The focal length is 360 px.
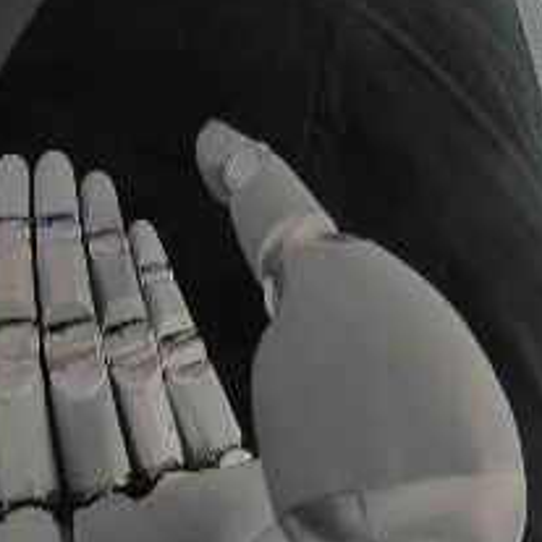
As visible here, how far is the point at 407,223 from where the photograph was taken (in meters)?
0.835

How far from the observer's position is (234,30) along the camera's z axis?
2.311 feet

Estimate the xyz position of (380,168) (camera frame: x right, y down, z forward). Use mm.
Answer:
(270, -199, 828)

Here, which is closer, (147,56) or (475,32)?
(147,56)

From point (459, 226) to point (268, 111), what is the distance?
62.0cm

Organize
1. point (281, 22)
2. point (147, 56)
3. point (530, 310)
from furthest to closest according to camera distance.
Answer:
1. point (530, 310)
2. point (281, 22)
3. point (147, 56)

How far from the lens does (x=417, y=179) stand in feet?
2.913

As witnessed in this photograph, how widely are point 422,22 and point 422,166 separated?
536 millimetres

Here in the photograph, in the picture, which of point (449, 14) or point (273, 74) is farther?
point (449, 14)

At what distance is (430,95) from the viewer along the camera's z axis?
3.292 ft

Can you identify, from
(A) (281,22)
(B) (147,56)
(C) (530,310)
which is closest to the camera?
(B) (147,56)

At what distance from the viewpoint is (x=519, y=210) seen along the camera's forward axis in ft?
3.809

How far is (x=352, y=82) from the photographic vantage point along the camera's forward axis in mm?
842

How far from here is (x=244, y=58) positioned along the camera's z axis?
27.64 inches

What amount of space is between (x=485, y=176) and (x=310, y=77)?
0.715m

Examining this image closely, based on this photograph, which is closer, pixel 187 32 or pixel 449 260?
pixel 187 32

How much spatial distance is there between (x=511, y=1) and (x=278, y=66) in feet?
7.235

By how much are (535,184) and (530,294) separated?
472mm

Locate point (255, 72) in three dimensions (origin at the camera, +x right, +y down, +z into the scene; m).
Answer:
(-0.031, -0.341, 0.709)

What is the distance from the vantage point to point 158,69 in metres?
0.581

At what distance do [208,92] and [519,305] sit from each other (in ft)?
3.668

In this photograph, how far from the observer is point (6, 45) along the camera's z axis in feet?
0.647

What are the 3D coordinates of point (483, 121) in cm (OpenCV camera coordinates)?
(80.1, -44.1, 114.8)
